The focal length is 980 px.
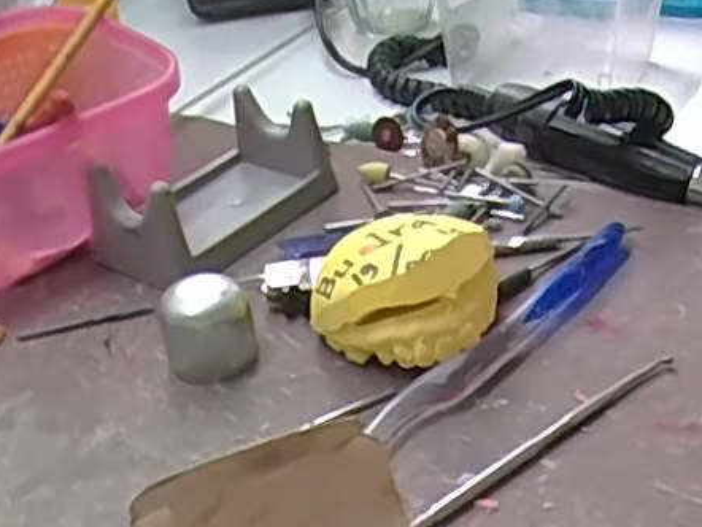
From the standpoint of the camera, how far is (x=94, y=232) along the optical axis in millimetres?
398

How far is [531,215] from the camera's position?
15.67 inches

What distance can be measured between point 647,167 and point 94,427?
0.236 meters

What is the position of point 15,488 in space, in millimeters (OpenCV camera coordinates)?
(-100, 67, 297)

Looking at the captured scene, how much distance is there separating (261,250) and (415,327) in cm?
10.2

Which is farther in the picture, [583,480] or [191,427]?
[191,427]

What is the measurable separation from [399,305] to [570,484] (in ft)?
0.252

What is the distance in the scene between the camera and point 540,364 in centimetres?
31.7

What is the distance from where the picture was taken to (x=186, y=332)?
1.060 ft

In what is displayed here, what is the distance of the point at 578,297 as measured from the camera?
0.345m

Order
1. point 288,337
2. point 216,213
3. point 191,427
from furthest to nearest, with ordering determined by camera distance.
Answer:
point 216,213
point 288,337
point 191,427

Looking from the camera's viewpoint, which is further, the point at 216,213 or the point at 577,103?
the point at 216,213

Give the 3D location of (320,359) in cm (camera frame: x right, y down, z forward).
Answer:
(-1.0, 3.3, 33.3)

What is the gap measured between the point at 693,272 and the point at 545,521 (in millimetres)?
135

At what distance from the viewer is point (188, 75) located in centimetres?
67.1

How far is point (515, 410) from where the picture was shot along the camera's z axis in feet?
0.987

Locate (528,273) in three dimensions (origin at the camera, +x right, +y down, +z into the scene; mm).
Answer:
(65, 4, 358)

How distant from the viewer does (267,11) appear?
0.640 metres

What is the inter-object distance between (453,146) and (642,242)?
0.099 m

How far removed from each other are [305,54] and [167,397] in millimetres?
297

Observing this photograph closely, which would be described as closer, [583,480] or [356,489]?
[356,489]

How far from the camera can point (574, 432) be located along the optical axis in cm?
28.8

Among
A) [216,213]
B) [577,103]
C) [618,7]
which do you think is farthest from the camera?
[618,7]
